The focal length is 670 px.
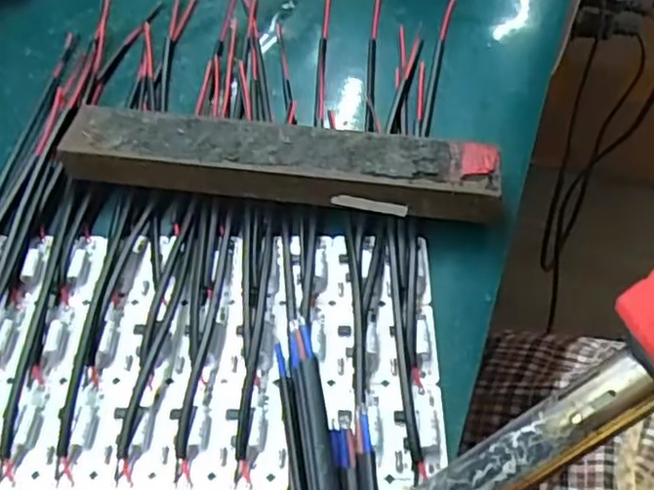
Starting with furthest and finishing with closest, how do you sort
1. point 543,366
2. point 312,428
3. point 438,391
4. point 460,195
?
point 543,366 > point 460,195 > point 438,391 > point 312,428

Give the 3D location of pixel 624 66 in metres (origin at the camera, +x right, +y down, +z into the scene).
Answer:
(0.265, -0.159, 0.596)

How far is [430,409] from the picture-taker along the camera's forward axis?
237 mm

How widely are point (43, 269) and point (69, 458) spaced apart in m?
0.087

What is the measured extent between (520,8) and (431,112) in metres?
0.121

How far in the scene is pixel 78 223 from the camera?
0.296 metres

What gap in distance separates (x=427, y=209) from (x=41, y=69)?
0.235 meters

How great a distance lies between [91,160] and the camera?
0.970 ft

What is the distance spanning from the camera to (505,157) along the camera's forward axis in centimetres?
31.2

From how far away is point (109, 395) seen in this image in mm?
243

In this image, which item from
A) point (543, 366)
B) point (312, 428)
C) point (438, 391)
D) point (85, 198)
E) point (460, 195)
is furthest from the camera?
point (543, 366)

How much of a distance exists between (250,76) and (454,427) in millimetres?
215

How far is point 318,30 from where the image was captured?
1.275ft

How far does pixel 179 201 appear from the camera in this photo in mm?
300

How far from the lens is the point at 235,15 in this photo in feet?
1.309

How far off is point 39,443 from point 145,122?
0.144 m

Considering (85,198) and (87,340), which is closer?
(87,340)

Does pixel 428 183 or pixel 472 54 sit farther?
pixel 472 54

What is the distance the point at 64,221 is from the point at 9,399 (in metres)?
0.084

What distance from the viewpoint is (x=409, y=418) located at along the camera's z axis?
0.232m

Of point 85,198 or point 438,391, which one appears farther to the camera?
point 85,198

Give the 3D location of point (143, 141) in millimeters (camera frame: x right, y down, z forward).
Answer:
(-81, -46, 296)

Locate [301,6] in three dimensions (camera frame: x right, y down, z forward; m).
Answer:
(-0.016, -0.145, 0.405)
